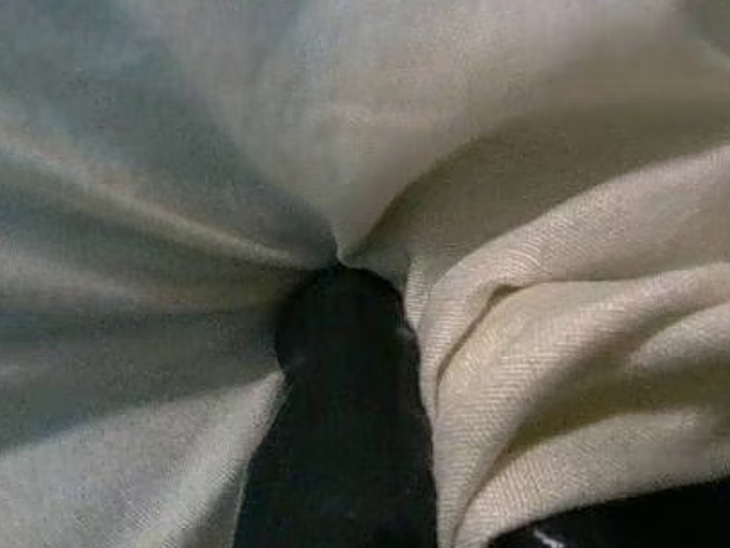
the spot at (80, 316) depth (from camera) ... 8 cm
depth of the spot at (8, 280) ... 8 cm
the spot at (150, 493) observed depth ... 9 cm
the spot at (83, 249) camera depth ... 8 cm
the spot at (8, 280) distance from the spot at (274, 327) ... 3 cm
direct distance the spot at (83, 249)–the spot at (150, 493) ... 3 cm
